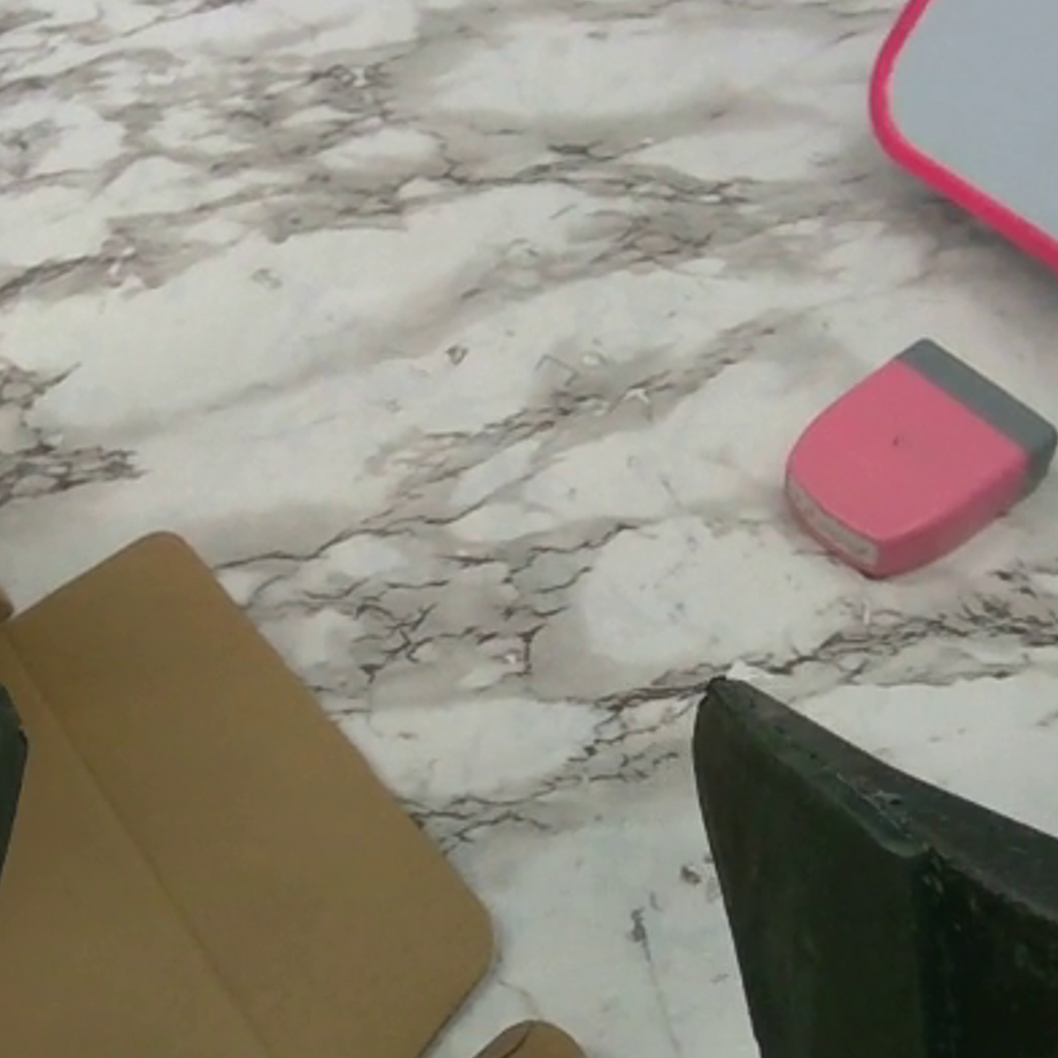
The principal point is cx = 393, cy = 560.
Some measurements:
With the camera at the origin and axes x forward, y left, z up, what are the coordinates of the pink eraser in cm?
(27.8, -12.6, 2.6)
